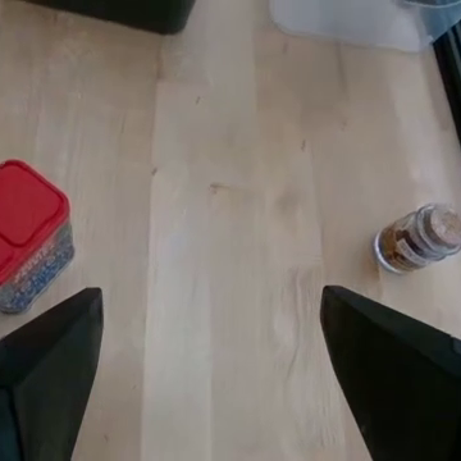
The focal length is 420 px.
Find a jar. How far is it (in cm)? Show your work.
Location: (419, 240)
Edges: (375, 258), (460, 220)
Size in pixels = sqrt((460 - 375)^2 + (258 - 220)^2) = 93 px
Physical size: about 6.6 cm
Distance from the camera = focal length * physical size / size in pixels = 420 * 6.6 / 93 = 29.8 cm
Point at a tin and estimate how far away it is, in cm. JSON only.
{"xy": [3, 237], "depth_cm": 20.9}
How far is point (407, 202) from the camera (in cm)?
36.5
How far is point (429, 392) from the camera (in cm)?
6.6
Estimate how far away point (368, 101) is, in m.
0.401
